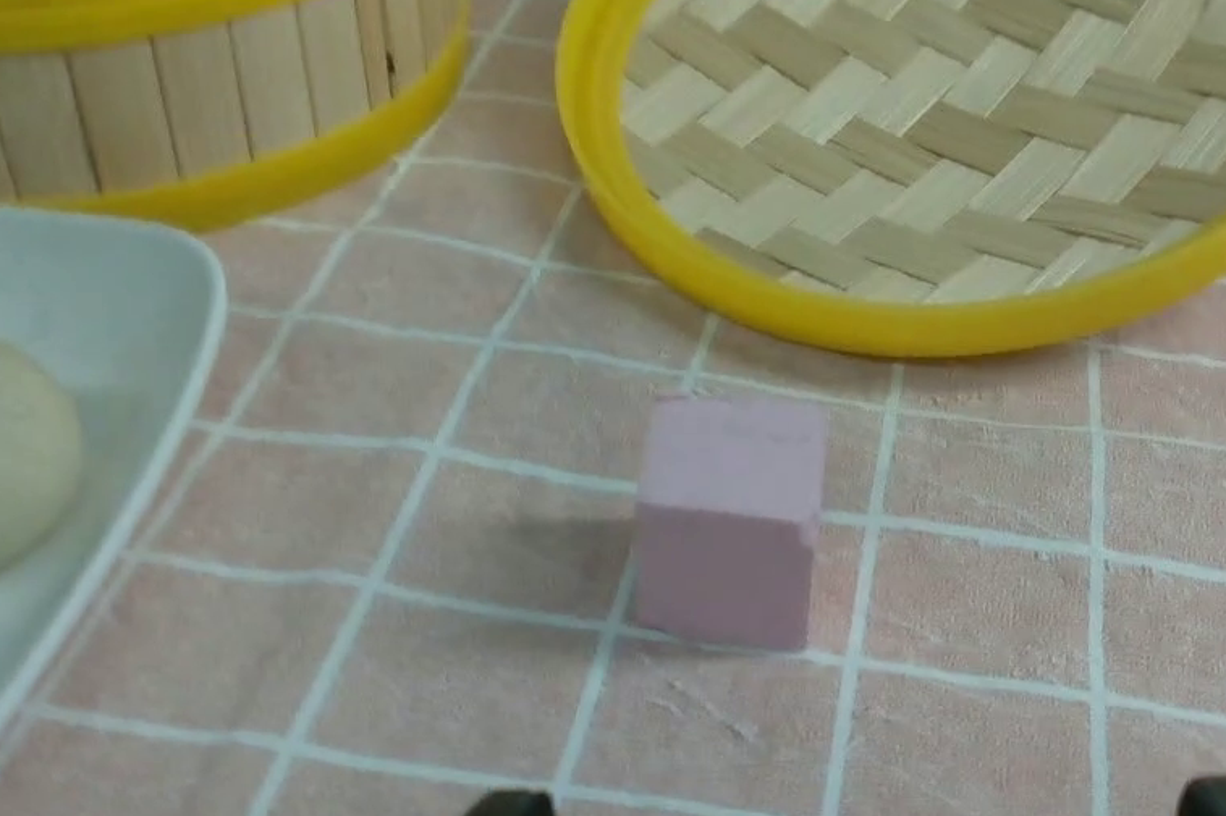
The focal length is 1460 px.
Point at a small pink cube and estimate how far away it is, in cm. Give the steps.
Location: (735, 448)
Opposite edges: (714, 643), (740, 398)
Size in pixels = sqrt((740 - 714)^2 + (643 - 398)^2) = 246 px
Real size: about 4.8 cm
Distance = focal length * real size / size in pixels = 1460 * 4.8 / 246 = 28.5 cm
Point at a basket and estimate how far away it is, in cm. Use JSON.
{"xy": [167, 63], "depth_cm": 35.2}
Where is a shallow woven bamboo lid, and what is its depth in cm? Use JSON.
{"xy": [964, 92], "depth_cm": 41.8}
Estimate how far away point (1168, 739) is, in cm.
27.9
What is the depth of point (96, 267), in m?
0.334
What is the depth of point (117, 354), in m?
0.325
